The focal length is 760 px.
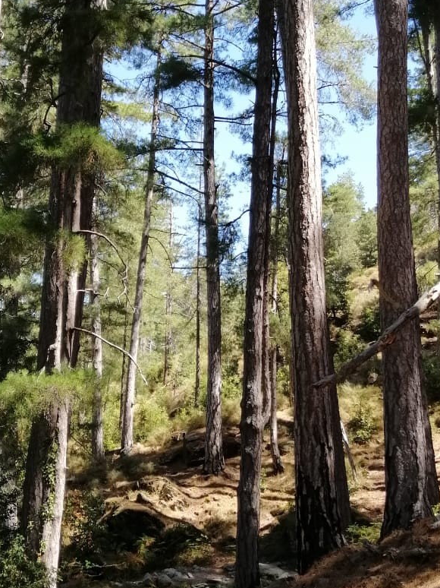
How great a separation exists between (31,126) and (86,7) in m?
2.80

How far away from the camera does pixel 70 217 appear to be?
875cm

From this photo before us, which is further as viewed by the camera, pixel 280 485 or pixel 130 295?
pixel 130 295

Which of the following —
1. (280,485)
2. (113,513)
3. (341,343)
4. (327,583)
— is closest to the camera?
(327,583)

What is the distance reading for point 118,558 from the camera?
584 inches

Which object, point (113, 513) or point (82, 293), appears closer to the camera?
point (82, 293)

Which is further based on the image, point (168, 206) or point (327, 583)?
point (168, 206)

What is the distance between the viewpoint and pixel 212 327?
62.3ft

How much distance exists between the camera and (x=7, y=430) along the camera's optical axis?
8.28m

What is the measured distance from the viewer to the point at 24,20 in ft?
29.6

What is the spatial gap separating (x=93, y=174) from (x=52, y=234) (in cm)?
91

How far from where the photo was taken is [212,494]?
60.9ft

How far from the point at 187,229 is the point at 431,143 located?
1203 cm

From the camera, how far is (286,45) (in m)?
9.19

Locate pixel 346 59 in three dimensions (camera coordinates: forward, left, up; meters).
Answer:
(17.87, -3.00, 5.58)

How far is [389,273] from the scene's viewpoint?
334 inches

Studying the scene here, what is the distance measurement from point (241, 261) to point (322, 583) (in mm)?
8038

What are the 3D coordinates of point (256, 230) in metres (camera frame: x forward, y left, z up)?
(10.78, -0.51, 0.91)

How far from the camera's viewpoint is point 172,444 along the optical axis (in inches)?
912

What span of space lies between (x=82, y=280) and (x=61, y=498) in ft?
9.46

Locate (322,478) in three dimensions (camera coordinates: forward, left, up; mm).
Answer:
(8399, -1107, -2005)

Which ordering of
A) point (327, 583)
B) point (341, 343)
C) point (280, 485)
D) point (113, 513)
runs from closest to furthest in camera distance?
point (327, 583) → point (113, 513) → point (280, 485) → point (341, 343)

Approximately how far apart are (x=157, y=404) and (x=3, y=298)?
14.4 meters
